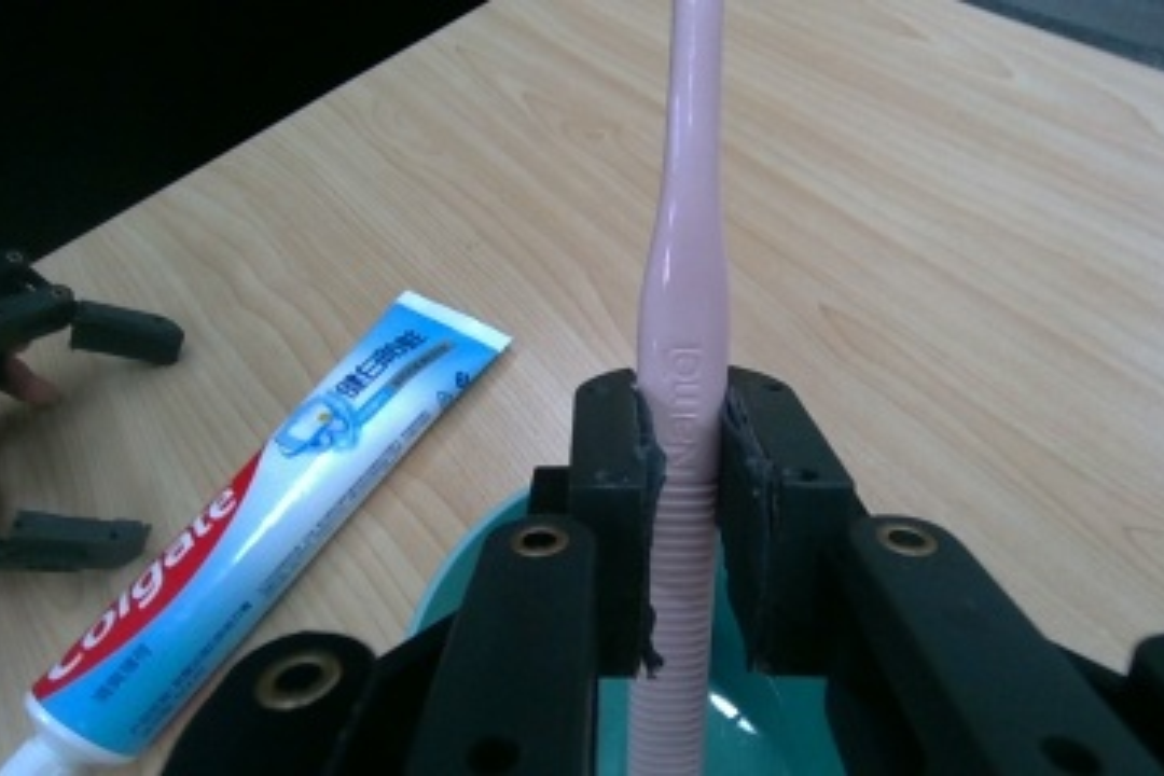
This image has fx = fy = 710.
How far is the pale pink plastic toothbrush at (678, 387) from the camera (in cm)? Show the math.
Actual size ≈ 1.1 cm
Endpoints: (637, 386), (721, 389)
Size in the image = √((721 − 637)² + (389 − 386)²) = 84 px
Depth = focal length × actual size / size in the image = 710 × 1.1 / 84 = 9.3 cm
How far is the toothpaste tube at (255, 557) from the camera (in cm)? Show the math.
Actual size ≈ 3.7 cm
Endpoints: (204, 510), (285, 585)
Size in the image = √((285 − 204)² + (585 − 510)²) = 110 px
Depth = focal length × actual size / size in the image = 710 × 3.7 / 110 = 23.9 cm
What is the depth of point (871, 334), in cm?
27.1
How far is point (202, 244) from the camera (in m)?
0.365
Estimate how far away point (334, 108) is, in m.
0.412
